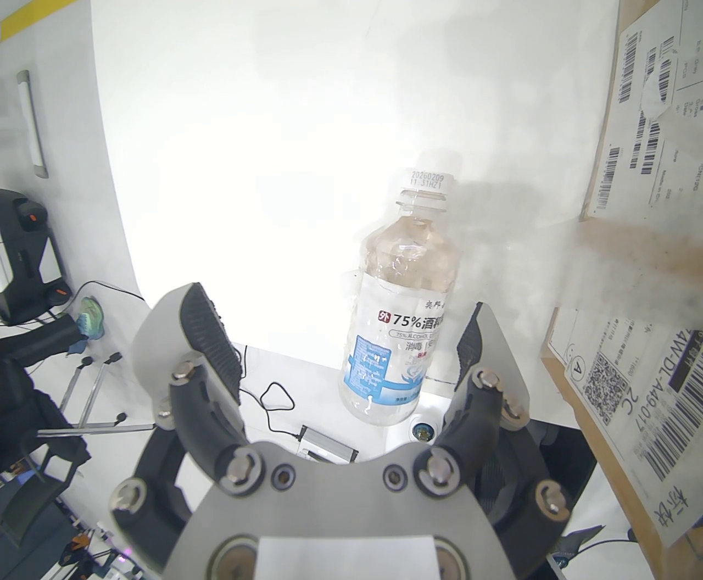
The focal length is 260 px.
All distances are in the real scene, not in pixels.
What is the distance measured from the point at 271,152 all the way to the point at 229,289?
143 mm

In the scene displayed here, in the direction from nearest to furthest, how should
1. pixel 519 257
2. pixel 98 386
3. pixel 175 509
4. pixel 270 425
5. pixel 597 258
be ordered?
1. pixel 175 509
2. pixel 597 258
3. pixel 519 257
4. pixel 270 425
5. pixel 98 386

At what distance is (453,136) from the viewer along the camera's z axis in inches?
6.63

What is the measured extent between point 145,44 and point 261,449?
1.070ft

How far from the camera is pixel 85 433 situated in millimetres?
1264

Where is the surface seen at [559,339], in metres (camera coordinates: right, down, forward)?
(0.152, 0.033, 0.176)

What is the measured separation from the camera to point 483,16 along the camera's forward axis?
0.457 feet

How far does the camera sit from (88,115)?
3.218 ft

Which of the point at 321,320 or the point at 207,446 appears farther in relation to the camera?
the point at 321,320

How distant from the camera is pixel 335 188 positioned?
20.5cm

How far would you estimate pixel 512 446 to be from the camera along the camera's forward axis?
0.08 m

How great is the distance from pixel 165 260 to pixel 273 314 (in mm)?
143

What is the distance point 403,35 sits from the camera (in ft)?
0.51

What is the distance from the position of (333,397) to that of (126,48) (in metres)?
1.11

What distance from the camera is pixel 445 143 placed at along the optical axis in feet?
0.56

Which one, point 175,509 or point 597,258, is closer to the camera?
point 175,509

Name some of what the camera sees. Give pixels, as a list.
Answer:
- clear bottle [405, 308]

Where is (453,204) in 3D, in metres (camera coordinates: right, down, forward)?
(0.079, -0.062, 0.183)
